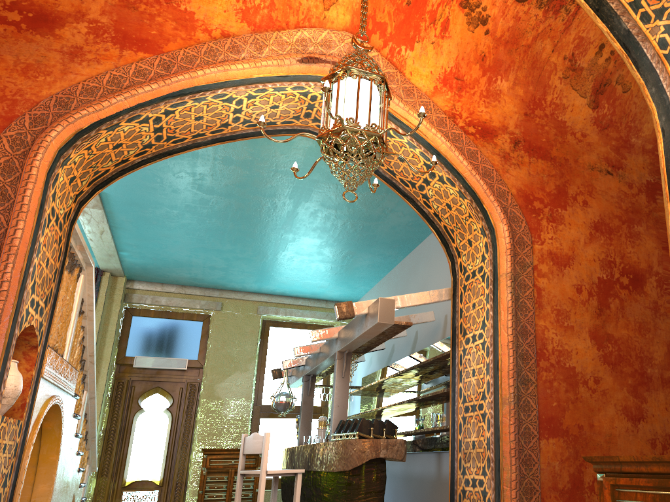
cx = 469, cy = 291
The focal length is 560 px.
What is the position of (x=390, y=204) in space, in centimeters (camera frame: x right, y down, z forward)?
(-111, -120, 777)

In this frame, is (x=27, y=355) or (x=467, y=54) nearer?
(x=27, y=355)

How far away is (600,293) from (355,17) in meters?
3.52

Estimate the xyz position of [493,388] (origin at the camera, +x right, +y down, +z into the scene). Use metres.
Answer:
(0.24, 0.89, 5.10)

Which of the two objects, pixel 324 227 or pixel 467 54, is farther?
pixel 324 227

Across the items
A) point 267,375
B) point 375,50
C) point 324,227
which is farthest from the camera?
point 267,375

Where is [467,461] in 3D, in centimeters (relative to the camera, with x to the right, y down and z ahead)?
(1, 165, 538)

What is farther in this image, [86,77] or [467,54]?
[467,54]

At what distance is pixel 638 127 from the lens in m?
6.42

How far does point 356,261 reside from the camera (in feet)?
32.6

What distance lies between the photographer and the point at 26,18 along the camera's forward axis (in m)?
4.01

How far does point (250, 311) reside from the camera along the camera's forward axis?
11.7 m

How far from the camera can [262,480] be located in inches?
220

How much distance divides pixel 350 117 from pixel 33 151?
2155 millimetres

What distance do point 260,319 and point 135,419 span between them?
2875 mm

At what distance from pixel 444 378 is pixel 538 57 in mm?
4083

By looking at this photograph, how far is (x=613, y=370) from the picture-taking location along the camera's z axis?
554 cm

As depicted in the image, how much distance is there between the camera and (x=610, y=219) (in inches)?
239

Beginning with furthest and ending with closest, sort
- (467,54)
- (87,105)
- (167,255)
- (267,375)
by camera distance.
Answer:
(267,375) → (167,255) → (467,54) → (87,105)

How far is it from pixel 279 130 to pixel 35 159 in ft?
7.70

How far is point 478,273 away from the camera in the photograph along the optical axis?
18.7ft

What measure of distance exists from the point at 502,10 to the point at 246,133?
2.76 m

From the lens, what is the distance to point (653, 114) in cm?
360
